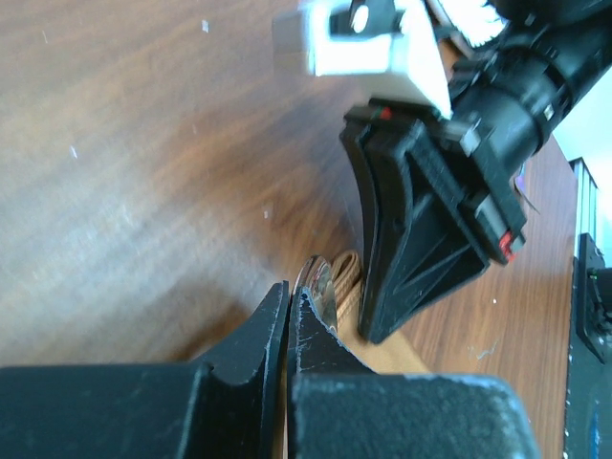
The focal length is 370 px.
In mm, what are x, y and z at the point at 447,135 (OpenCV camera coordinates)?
(54, -39, 150)

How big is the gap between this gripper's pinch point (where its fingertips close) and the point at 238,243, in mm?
57

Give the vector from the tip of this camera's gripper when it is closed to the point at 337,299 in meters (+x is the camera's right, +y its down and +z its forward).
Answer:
(0.022, 0.012, 0.054)

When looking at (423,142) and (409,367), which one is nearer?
(423,142)

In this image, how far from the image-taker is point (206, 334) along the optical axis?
170 mm

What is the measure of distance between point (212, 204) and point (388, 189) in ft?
0.287

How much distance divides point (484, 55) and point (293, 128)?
11.5cm

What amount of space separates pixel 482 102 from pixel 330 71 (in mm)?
84

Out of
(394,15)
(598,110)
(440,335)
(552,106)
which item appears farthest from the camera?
(598,110)

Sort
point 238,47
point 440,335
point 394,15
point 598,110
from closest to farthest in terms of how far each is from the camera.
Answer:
point 394,15 → point 238,47 → point 440,335 → point 598,110

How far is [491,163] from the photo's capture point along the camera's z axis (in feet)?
0.529

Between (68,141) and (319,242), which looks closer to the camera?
(68,141)

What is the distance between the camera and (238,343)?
0.088m

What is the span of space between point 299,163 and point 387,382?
21.0cm

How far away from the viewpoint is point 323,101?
265 millimetres

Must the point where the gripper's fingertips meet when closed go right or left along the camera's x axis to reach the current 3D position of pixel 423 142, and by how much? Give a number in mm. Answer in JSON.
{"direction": "right", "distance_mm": 55}

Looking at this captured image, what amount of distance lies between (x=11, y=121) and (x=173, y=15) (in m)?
0.104

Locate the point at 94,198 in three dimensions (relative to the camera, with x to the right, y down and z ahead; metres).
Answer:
(-0.091, -0.014, 0.154)

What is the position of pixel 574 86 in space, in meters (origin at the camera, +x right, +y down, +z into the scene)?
(0.126, -0.070, 0.178)

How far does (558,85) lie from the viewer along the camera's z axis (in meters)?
0.177

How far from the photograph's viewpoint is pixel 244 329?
0.097 metres

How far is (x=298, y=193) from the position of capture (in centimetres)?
22.8

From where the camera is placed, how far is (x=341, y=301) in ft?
0.678

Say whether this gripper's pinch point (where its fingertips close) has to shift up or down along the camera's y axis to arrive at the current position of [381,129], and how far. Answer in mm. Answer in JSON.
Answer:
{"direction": "up", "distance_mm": 71}

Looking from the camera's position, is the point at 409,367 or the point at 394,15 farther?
the point at 409,367

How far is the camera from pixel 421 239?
0.644ft

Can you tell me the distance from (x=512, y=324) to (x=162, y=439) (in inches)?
15.77
